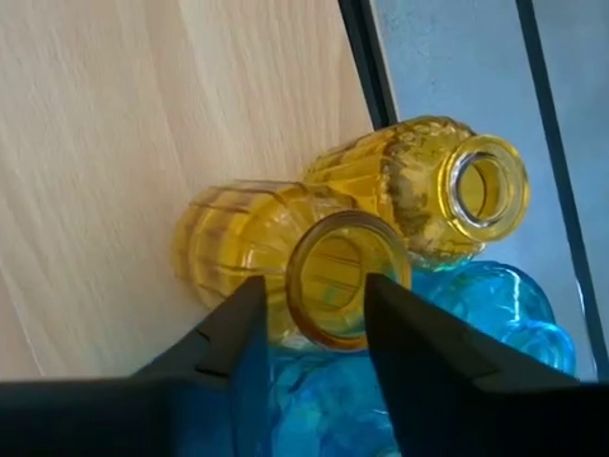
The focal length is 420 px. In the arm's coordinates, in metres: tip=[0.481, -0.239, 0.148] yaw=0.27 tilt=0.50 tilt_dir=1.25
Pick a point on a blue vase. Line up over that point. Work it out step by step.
Blue vase: at (485, 291)
Going straight down, the gripper lands at: (314, 300)
Offset right in the picture: about 0.080 m
Offset up in the picture: about -0.001 m
Picture right, in the arm's axes = (cos(yaw), sin(yaw)) = (cos(0.27), sin(0.27)) = (0.964, 0.267)
Picture up, in the arm's axes = (-sin(yaw), cos(yaw)) = (-0.267, 0.964)
Move = offset right * picture right + offset up * picture up = 0.080 * (0.964, 0.267) + (-0.001) * (-0.267, 0.964) = (0.077, 0.020) m
Goal = tip + move = (0.481, -0.239) + (0.077, 0.020) = (0.558, -0.219) m
Length of the move = sqrt(0.077^2 + 0.020^2) = 0.080 m
Lined up before the move (within 0.02 m)? 0.080 >= 0.02, so no
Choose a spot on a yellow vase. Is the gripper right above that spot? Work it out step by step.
Yellow vase: at (282, 230)
Going straight down, the gripper lands at: (314, 300)
Offset right in the picture: about -0.006 m
Offset up in the picture: about 0.019 m
Picture right, in the arm's axes = (cos(yaw), sin(yaw)) = (cos(0.27), sin(0.27)) = (0.964, 0.267)
Picture up, in the arm's axes = (-sin(yaw), cos(yaw)) = (-0.267, 0.964)
Move = offset right * picture right + offset up * picture up = -0.006 * (0.964, 0.267) + 0.019 * (-0.267, 0.964) = (-0.011, 0.017) m
Goal = tip + move = (0.481, -0.239) + (-0.011, 0.017) = (0.470, -0.222) m
Length of the move = sqrt((-0.011)^2 + 0.017^2) = 0.02025 m
Lined up (within 0.02 m)? 0.02025 >= 0.02, so no
